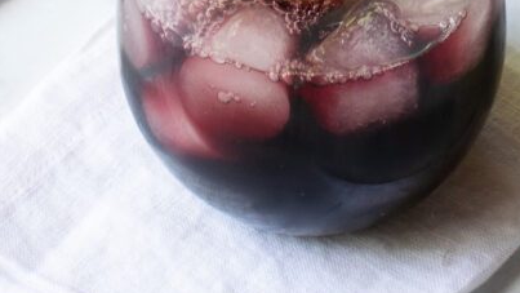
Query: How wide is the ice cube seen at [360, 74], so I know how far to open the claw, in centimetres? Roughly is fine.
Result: Around 3cm.
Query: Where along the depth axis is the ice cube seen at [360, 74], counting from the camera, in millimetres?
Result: Around 611mm.
